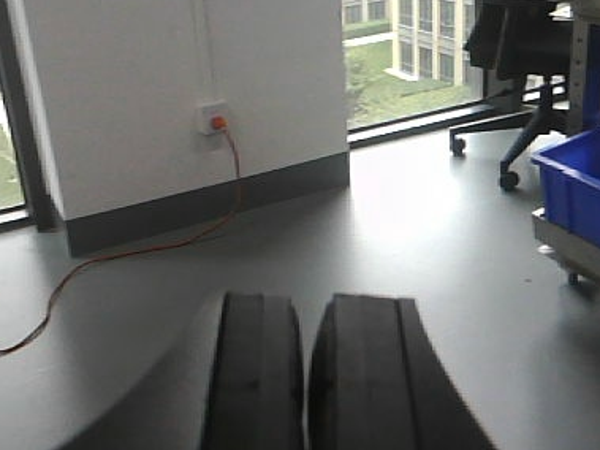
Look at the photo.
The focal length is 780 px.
Depth-wise, of the surface at (19, 324) and the surface at (369, 165), the nearer is the surface at (19, 324).
Looking through the camera, the surface at (475, 355) is about 5 ft away.
The camera is separated from the surface at (108, 265) by 7 ft.
